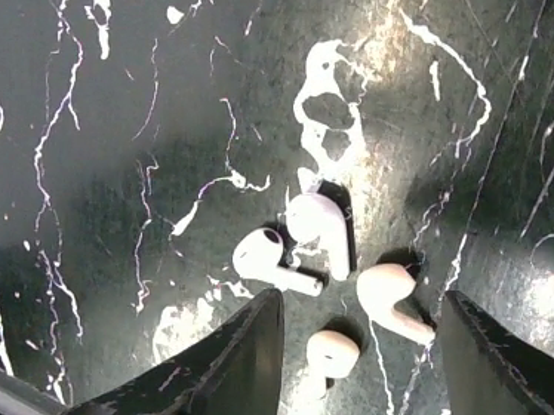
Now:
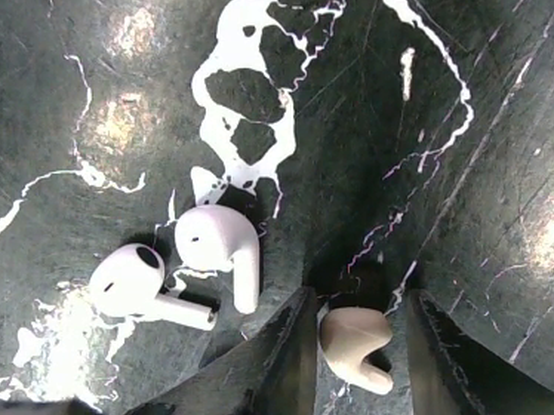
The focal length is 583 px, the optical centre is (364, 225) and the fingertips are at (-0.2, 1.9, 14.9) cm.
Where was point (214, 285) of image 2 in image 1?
[319, 260]
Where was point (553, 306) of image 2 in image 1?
out of view
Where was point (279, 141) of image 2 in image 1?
[352, 143]
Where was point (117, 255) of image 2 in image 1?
[251, 236]
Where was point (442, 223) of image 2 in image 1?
[481, 199]
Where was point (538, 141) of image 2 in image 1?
[547, 122]
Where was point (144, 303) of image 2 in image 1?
[269, 271]
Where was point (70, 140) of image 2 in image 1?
[224, 156]
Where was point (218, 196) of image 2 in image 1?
[316, 189]
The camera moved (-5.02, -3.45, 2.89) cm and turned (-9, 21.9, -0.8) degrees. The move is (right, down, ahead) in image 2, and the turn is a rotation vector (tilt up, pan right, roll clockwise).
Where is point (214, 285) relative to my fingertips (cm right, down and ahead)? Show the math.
Match in image 1: (319, 260)
Lens distortion: small
Corrected for the turn = (319, 260) rotated by (9, -21.9, 0.8) degrees = (75, 163)
Parallax in x = 75 - 214 = -139 px
Pixels from centre = 75 - 364 = -289 px
Depth = (focal length * move right - pixels from centre * move ahead) / parallax = (583 * (-5.02) - (-289) * 2.89) / (-139) = (-2926.66 - (-835.21)) / (-139) = -2091.45 / (-139) = 15.0 cm
Right of the camera = (x - centre x) * depth / focal length = (214 - 364) * 15.0 / 583 = -3.9 cm
Down from the camera = (y - centre y) * depth / focal length = (285 - 225) * 15.0 / 583 = 1.5 cm
Offset = (right, down, depth) - fingertips = (-3.9, 1.5, 15.0) - (-0.2, 1.9, 14.9) = (-3.7, -0.4, 0.1) cm
If I closed now, would that point be between the fingertips? maybe
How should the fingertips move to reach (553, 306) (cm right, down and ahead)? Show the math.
Match in image 1: out of view, so can't triangulate
Depth by eye: about 15.1 cm
Right of the camera = (x - centre x) * depth / focal length = (553 - 364) * 15.1 / 583 = 4.9 cm
Down from the camera = (y - centre y) * depth / focal length = (306 - 225) * 15.1 / 583 = 2.1 cm
Offset = (right, down, depth) - fingertips = (4.9, 2.1, 15.1) - (-0.2, 1.9, 14.9) = (5.1, 0.2, 0.2) cm
If I closed now, would that point be between the fingertips? no
